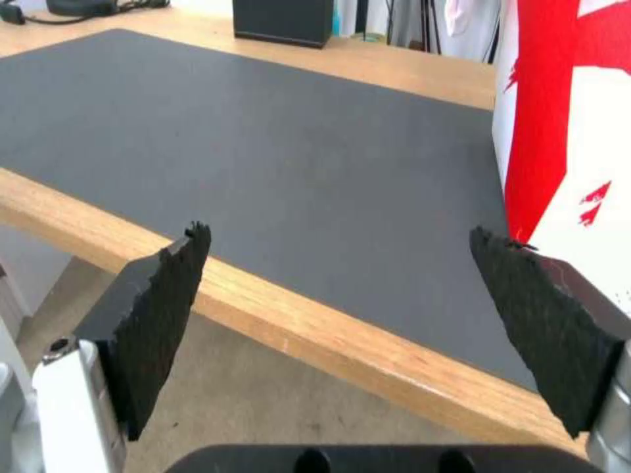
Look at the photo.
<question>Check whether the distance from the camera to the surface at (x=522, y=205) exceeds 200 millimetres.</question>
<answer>yes</answer>
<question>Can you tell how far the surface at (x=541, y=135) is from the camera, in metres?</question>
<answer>around 0.235 metres</answer>
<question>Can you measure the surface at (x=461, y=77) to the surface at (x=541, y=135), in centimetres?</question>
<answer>around 43.9 centimetres</answer>
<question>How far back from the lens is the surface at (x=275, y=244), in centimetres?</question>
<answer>around 27.9 centimetres</answer>
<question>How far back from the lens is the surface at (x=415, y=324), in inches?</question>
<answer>around 9.2 inches</answer>
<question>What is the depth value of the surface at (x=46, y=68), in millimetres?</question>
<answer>around 526 millimetres</answer>
